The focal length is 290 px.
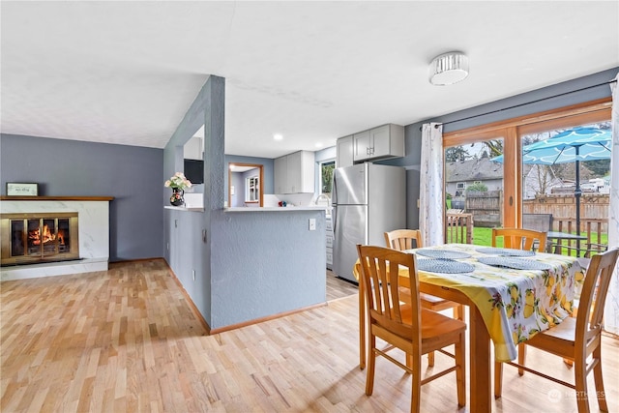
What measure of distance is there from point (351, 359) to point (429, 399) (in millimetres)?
584

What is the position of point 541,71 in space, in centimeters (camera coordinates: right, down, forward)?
(194, -113, 245)

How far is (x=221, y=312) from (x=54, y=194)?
4.41 m

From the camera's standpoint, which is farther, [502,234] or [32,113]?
[32,113]

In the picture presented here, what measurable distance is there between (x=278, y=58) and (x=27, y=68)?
2.05m

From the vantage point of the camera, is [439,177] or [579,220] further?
[439,177]

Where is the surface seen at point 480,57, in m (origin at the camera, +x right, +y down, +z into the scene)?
(1.30, -1.13, 2.23)

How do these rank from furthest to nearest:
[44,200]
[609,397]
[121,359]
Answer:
[44,200]
[121,359]
[609,397]

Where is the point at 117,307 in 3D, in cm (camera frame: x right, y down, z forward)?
(-206, 108, 314)

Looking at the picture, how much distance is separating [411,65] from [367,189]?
1.77 m

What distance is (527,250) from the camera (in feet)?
7.03

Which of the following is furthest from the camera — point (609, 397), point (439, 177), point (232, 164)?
point (232, 164)

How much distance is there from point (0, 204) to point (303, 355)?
5.17 metres

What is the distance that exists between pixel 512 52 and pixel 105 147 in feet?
19.8

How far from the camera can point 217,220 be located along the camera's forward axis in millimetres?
2473

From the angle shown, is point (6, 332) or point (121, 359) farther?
point (6, 332)

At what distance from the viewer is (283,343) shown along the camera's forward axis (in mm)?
2334

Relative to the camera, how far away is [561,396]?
1.67m

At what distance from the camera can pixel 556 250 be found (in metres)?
2.85

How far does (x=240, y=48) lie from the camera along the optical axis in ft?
6.91

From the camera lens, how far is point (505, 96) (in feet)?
10.00

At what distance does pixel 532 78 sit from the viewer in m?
2.61

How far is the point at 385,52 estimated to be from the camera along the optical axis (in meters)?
2.16
